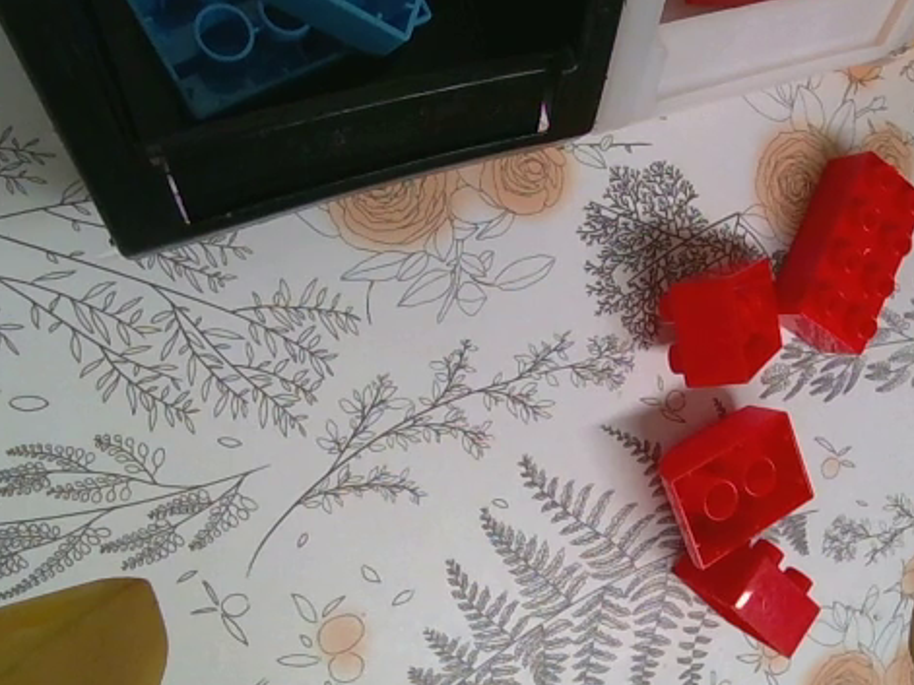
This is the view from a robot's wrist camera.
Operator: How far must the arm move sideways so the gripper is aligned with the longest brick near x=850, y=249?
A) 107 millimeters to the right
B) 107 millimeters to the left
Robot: A
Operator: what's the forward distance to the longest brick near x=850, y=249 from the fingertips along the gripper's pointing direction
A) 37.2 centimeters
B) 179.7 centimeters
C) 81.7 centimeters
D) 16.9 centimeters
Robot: D
